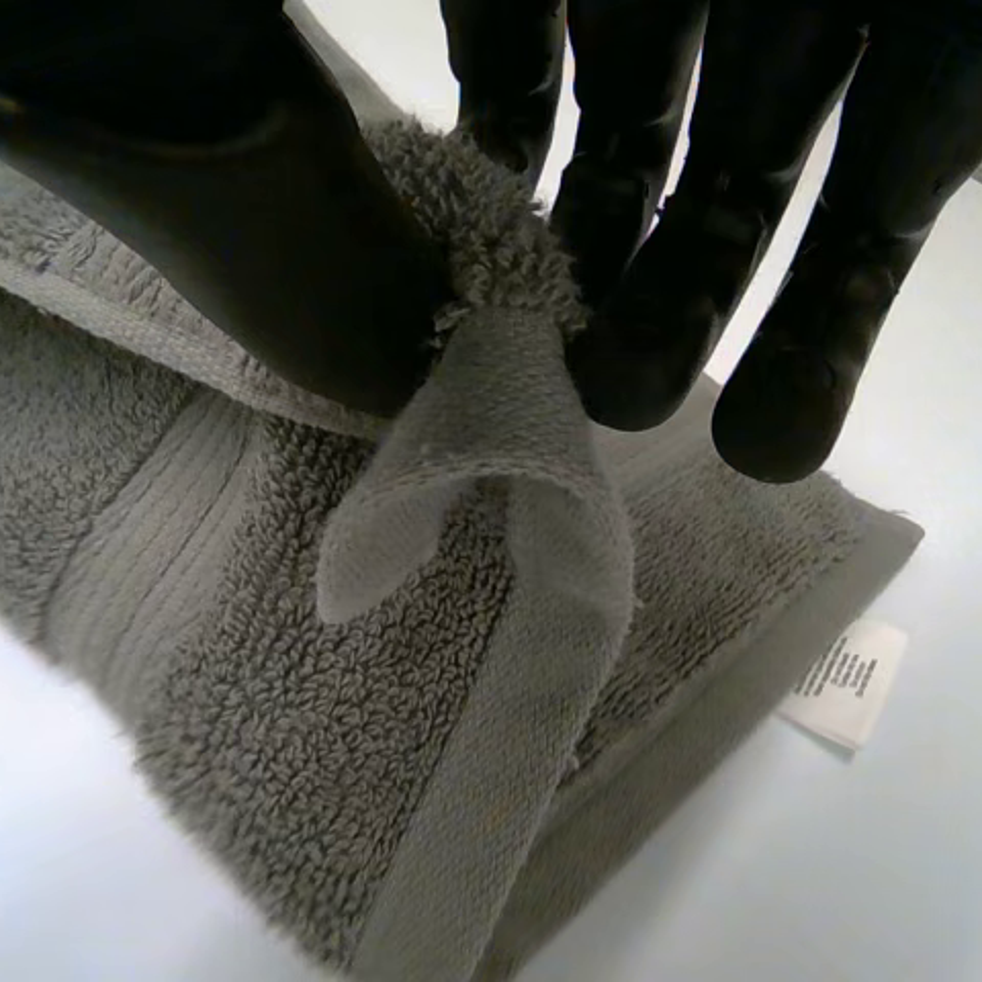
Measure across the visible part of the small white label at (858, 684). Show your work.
Physical size ~ 2.2 cm
Endpoints: (818, 660), (885, 700)
Apparent size = sqrt((885 - 818)**2 + (700 - 660)**2) = 78 px
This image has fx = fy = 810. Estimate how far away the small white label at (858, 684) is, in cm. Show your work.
Depth = focal length * physical size / apparent size = 810 * 2.2 / 78 = 22.8 cm
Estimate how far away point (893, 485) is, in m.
0.29
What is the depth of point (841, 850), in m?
0.20
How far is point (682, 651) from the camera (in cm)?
21.6
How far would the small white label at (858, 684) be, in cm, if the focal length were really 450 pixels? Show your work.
Depth = focal length * physical size / apparent size = 450 * 2.2 / 78 = 12.7 cm
